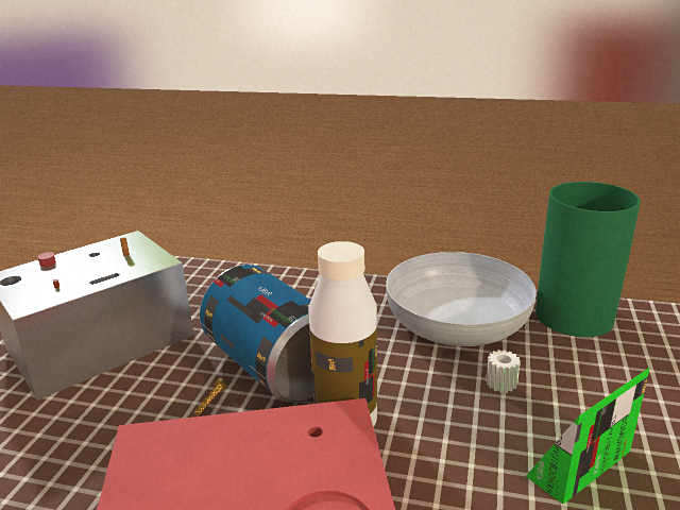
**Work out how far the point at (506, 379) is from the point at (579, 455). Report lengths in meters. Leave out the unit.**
0.107

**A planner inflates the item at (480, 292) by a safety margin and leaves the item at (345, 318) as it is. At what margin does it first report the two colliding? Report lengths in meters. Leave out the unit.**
0.075

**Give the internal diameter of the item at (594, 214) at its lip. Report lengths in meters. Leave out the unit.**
0.067

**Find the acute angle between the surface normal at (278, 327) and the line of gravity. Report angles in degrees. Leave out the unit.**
32

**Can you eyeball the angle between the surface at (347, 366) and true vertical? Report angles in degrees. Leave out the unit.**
0

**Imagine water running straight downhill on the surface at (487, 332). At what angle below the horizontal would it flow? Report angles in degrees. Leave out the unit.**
82

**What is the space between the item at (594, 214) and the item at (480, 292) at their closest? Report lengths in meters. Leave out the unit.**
0.008

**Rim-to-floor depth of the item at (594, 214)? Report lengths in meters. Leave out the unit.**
0.113

